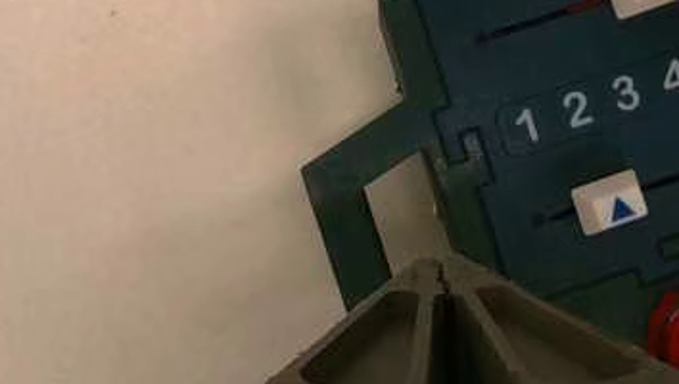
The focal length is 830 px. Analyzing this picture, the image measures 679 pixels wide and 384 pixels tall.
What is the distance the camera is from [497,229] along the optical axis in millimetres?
239

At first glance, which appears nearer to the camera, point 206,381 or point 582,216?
point 582,216

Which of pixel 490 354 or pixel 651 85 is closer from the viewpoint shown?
pixel 490 354

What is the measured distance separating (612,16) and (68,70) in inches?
8.22

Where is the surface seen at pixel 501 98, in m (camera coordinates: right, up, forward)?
(0.047, 0.027, 0.236)

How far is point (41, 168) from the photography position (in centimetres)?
33.4

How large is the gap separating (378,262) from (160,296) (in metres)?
0.13

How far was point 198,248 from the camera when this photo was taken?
0.33 meters

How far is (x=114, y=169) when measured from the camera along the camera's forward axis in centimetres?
33.2

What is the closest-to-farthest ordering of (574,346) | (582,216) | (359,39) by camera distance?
(574,346) → (582,216) → (359,39)

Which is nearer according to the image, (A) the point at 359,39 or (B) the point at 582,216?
(B) the point at 582,216

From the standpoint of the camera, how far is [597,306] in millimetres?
240

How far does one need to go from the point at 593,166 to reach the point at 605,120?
0.01 metres

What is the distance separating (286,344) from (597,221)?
0.15 m

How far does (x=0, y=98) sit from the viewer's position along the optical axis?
332mm

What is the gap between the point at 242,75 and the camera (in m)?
0.33

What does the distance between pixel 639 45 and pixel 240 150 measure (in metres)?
0.16

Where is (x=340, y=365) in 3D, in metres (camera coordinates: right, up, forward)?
(0.000, -0.020, 0.096)

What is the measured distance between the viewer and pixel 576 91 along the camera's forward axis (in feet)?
0.77

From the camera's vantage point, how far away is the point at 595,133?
0.773 feet

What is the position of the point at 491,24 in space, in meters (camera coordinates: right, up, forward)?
(0.044, 0.048, 0.235)

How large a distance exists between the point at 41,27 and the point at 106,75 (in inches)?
1.25

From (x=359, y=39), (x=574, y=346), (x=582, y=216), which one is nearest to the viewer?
(x=574, y=346)
